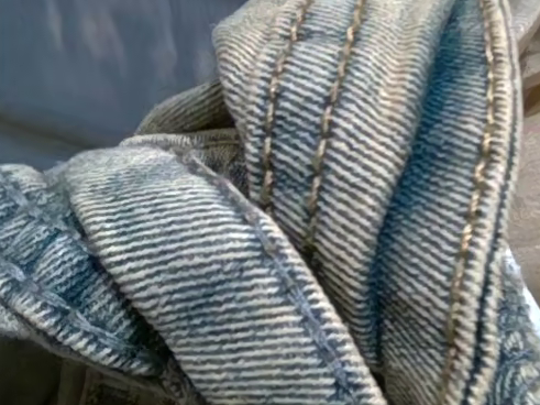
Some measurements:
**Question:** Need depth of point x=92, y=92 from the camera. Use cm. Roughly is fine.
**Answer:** 36 centimetres.

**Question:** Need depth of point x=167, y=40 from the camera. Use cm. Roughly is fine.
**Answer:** 33 centimetres.

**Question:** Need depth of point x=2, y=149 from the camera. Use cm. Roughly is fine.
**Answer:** 39 centimetres.

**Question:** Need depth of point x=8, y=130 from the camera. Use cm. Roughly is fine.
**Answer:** 38 centimetres.

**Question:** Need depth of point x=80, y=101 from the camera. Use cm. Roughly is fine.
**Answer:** 36 centimetres.

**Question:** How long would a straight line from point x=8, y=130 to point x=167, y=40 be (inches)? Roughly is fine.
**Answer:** 4 inches.

